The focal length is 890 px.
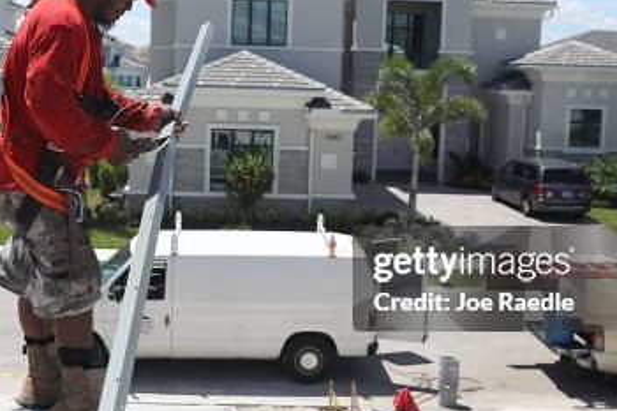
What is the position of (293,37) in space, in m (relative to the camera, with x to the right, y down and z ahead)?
(-0.45, -5.09, 26.96)

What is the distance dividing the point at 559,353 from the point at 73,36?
10709 mm

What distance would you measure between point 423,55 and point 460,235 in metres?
12.2

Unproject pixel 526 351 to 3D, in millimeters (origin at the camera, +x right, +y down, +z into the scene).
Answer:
(3411, 2289, 14437)

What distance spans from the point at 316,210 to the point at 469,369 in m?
10.4

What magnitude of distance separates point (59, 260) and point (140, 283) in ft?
4.51

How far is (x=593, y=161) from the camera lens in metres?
29.4

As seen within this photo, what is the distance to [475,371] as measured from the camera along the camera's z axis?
13414 millimetres

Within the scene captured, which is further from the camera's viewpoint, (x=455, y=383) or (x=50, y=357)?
(x=455, y=383)

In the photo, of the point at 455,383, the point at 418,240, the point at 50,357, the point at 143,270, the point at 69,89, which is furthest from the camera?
the point at 418,240

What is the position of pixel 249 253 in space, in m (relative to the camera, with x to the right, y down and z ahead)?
(-0.80, 0.64, 12.03)

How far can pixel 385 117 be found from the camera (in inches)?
912

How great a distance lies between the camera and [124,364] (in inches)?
96.4

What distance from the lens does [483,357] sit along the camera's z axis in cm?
1408

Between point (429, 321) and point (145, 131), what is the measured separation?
1250 centimetres

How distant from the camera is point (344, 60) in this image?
32279mm

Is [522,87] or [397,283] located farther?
[522,87]

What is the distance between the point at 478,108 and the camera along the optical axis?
23452 millimetres

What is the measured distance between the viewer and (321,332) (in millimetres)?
12295

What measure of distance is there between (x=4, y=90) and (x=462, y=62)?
828 inches

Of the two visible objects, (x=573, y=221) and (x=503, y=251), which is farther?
(x=573, y=221)

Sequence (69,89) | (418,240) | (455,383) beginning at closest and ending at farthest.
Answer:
(69,89), (455,383), (418,240)

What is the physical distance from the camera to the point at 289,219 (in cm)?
2250
